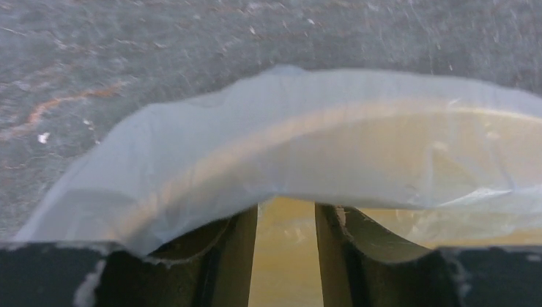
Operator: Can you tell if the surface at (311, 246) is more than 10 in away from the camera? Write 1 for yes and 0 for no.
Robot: 0
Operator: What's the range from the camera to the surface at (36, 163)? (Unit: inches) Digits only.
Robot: 11.5
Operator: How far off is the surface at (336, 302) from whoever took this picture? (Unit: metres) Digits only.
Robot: 0.087
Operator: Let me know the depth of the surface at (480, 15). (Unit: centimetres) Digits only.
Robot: 32.9
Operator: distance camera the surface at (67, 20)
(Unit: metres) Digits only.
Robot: 0.289
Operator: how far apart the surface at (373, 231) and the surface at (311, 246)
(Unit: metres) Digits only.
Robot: 0.093
